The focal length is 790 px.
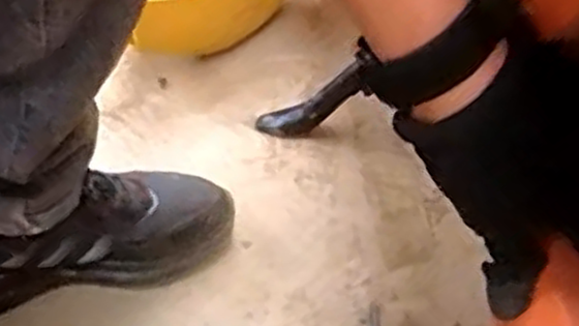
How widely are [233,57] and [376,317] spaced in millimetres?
385

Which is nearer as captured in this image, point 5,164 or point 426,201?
point 5,164

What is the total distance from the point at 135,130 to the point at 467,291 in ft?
1.151

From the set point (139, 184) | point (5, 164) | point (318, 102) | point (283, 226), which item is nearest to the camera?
point (5, 164)

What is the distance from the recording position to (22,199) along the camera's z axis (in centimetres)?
52.2

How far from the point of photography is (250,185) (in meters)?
0.742

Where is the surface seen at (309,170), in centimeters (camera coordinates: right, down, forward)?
(1.9, 0.7, 75.9)

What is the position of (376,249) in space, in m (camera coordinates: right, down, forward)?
(0.076, 0.076, 0.694)

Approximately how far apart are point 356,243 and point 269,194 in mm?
97

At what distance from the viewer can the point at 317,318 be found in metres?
0.631

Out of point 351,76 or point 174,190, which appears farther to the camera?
point 351,76

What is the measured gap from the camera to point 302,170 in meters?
0.758

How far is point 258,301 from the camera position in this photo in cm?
64.0

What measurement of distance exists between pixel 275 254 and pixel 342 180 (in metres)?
0.116

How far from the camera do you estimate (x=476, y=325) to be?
2.154 feet

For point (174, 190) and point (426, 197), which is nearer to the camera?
point (174, 190)

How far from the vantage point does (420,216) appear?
744 mm

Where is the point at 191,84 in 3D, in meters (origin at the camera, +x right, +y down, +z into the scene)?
(-0.105, -0.084, 0.853)

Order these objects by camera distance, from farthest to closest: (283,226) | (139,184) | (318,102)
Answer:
(318,102) → (283,226) → (139,184)

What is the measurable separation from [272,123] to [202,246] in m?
0.190

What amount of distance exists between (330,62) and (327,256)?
0.959 ft

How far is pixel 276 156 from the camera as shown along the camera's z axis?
0.767 metres

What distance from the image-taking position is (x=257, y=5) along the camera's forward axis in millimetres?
871
